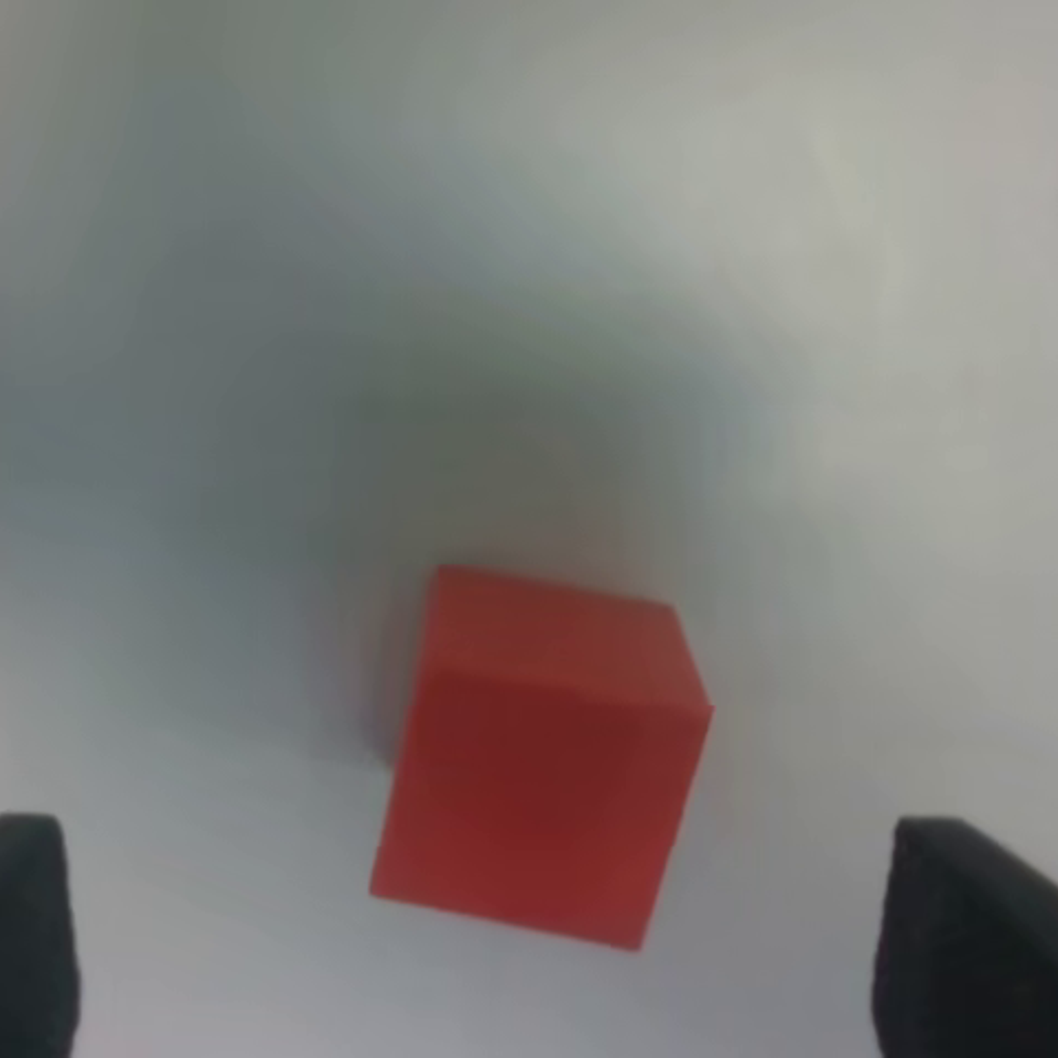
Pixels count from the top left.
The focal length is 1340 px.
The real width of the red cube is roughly 4 cm.
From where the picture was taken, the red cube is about 18 cm away.
